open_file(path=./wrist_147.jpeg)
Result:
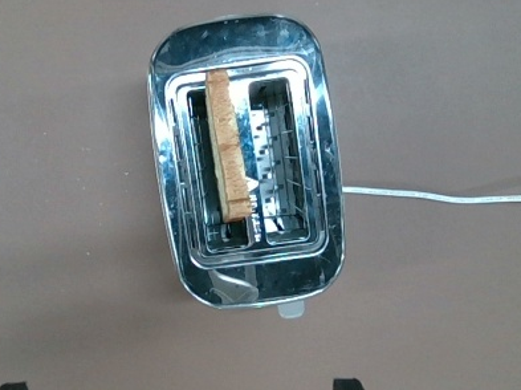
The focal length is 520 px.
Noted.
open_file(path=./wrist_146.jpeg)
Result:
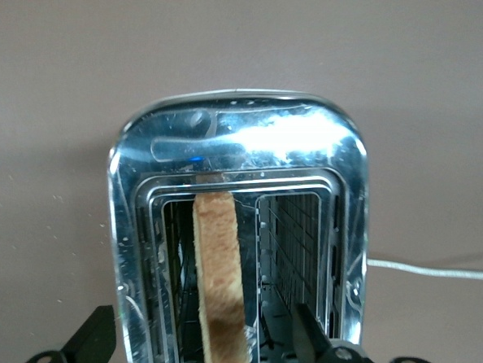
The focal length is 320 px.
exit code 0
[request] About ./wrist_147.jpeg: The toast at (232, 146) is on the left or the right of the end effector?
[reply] right
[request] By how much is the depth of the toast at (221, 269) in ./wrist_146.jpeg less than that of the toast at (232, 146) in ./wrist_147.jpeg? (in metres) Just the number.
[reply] 0.239
